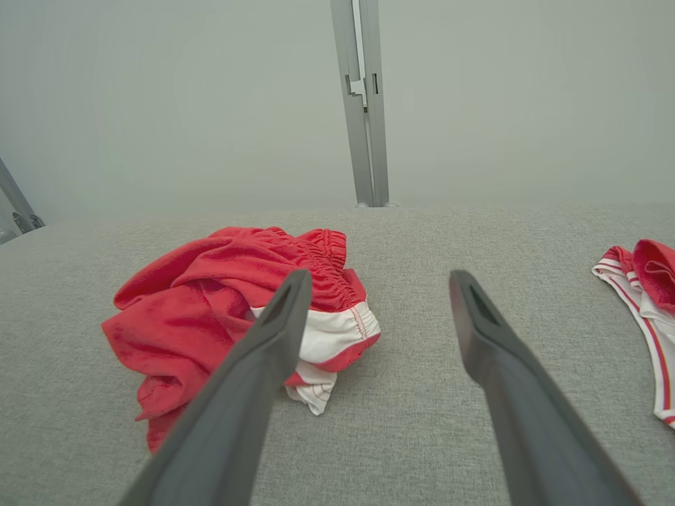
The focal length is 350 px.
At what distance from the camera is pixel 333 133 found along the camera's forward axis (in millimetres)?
712

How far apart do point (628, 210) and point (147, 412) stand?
0.507m

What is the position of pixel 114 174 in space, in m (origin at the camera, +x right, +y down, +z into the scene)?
(-0.555, -0.195, 0.902)

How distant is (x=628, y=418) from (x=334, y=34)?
0.672 meters

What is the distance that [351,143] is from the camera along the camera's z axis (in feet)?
2.344

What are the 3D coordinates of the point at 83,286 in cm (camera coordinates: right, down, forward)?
(-26.8, 3.5, 38.4)

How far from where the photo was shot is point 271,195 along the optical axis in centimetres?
82.6

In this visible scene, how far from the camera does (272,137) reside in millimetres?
748

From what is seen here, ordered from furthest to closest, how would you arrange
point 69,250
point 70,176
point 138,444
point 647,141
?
1. point 70,176
2. point 647,141
3. point 69,250
4. point 138,444

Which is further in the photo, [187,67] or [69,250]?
[187,67]

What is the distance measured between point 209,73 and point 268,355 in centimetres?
77.0

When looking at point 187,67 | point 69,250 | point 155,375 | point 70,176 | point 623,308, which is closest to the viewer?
point 155,375

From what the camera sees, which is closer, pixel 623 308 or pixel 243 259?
pixel 243 259

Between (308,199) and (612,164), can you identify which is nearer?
(612,164)

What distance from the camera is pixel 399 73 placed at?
0.622m

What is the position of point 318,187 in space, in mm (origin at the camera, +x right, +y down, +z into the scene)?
(-41, -147, 786)

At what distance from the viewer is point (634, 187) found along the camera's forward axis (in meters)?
0.615

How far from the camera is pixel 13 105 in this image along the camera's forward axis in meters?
0.861

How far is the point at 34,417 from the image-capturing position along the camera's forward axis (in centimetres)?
25.3

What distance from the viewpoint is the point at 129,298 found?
0.794ft

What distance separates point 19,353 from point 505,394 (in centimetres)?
39.5

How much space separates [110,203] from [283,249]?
0.924m

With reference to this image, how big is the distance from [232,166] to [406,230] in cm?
55.1
